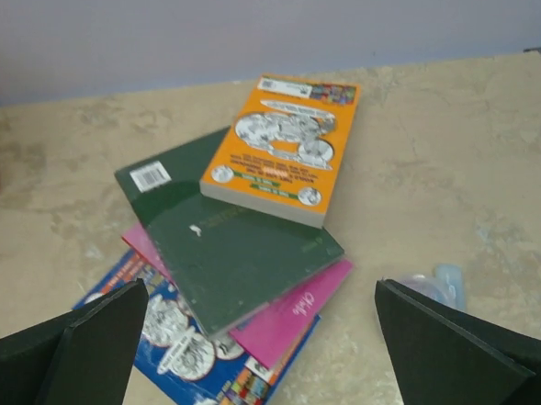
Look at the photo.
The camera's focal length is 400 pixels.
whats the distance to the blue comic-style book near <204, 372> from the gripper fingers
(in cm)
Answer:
23.3 cm
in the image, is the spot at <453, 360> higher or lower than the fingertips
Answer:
Lower
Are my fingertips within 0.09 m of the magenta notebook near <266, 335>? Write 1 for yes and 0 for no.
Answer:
0
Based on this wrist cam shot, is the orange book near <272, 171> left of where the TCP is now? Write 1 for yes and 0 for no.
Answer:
0
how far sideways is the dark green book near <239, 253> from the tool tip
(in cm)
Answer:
Left: 2.2 cm
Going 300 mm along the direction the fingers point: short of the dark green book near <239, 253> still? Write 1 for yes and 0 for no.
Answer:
0
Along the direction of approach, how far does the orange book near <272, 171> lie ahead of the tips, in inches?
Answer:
9.2 in
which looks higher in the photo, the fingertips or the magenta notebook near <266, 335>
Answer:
The fingertips
